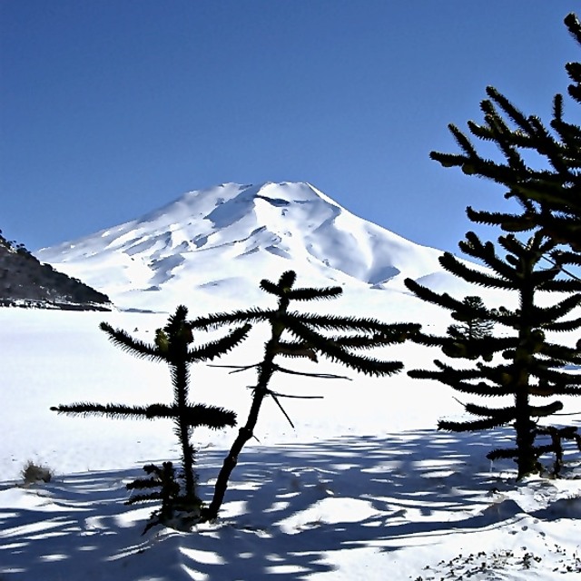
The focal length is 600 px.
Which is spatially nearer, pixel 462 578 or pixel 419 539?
pixel 462 578

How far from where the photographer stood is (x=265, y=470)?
23.9 feet

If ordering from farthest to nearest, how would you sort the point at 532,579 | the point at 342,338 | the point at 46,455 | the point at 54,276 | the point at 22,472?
1. the point at 54,276
2. the point at 46,455
3. the point at 22,472
4. the point at 342,338
5. the point at 532,579

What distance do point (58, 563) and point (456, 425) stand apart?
3830 mm

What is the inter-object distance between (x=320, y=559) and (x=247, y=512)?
48.4 inches

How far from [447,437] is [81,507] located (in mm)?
8053

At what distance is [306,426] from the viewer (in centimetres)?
1460

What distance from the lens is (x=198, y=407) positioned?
417 cm

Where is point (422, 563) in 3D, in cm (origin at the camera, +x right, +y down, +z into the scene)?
(85, 176, 388)

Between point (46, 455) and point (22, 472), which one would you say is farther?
point (46, 455)

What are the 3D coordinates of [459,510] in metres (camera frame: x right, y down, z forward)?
(1.46, 1.90, 5.21)

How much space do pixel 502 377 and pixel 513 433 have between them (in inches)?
270

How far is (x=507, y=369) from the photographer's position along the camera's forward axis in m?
6.14

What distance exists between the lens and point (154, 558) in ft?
12.4

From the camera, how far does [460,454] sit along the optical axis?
29.4ft

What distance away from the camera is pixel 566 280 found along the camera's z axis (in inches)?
247

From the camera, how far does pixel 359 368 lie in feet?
12.8

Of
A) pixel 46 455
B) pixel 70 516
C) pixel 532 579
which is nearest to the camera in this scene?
pixel 532 579

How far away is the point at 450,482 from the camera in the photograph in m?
6.45

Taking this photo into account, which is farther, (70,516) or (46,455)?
(46,455)

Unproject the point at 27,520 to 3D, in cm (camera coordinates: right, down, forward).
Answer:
(-211, 184, 483)

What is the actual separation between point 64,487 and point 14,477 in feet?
8.94

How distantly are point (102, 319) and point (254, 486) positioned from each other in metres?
32.1
